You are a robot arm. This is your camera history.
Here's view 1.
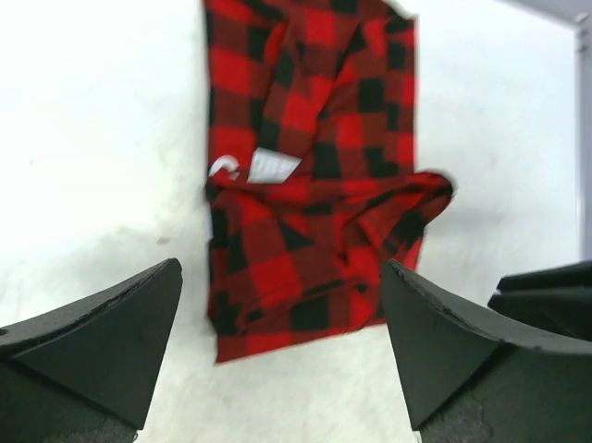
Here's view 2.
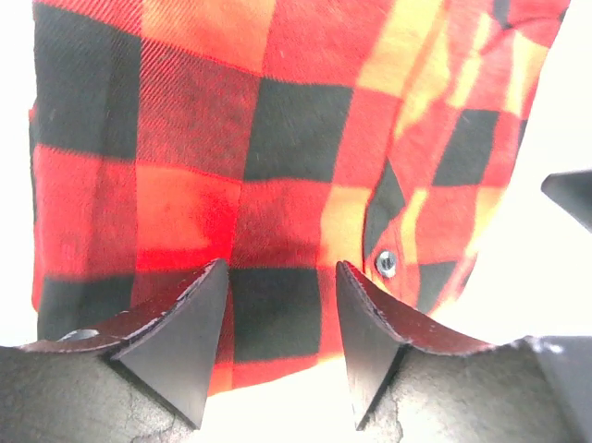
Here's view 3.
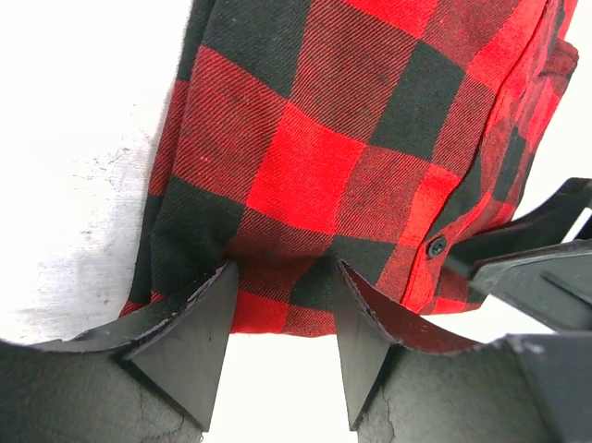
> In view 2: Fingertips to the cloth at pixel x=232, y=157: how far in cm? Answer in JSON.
{"value_cm": 4.9}
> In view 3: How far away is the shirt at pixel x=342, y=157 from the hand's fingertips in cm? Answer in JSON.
{"value_cm": 5.3}
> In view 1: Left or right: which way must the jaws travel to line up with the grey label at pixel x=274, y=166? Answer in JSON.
{"value": "left"}
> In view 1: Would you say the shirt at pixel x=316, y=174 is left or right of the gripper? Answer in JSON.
{"value": "right"}
